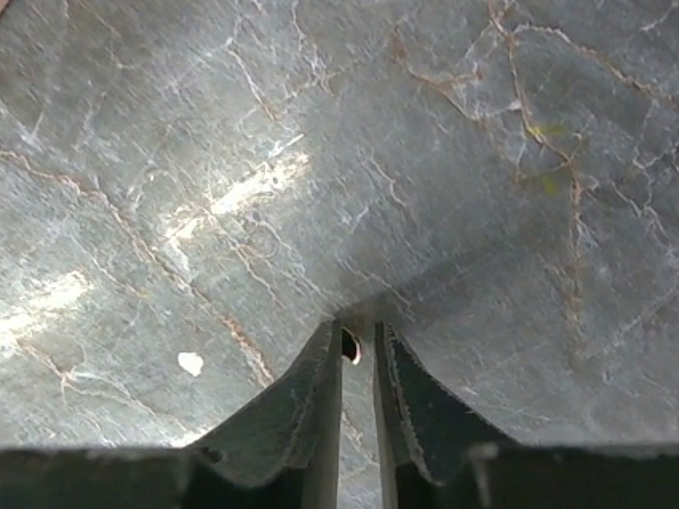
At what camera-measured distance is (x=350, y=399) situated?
0.163m

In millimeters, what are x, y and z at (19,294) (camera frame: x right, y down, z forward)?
(-80, 10, 159)

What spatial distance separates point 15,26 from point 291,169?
6.3 centimetres

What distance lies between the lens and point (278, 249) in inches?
5.73

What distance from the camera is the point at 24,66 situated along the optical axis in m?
0.133

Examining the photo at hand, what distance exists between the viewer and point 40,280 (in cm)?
15.7

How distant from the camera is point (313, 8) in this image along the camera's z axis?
12.1cm

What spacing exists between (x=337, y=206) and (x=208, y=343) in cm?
5.1

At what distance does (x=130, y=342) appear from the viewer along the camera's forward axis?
0.532 ft

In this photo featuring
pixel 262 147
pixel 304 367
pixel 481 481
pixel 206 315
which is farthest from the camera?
pixel 206 315

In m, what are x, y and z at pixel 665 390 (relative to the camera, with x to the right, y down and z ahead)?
(0.081, 0.034, 0.151)

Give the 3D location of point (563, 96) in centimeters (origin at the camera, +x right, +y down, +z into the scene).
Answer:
(4.5, -3.2, 12.3)

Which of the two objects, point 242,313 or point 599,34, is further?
point 242,313

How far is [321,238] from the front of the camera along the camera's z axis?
5.63 inches

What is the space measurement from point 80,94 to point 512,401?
124 millimetres

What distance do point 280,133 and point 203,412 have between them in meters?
0.081

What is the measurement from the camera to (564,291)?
0.142 meters

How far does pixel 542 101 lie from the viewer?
4.87 inches

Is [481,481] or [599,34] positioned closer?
[481,481]

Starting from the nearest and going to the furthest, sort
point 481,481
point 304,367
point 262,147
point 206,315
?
1. point 481,481
2. point 304,367
3. point 262,147
4. point 206,315

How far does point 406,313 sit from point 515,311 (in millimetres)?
26

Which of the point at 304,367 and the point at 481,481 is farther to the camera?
the point at 304,367

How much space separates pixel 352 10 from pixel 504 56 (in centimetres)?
3.1
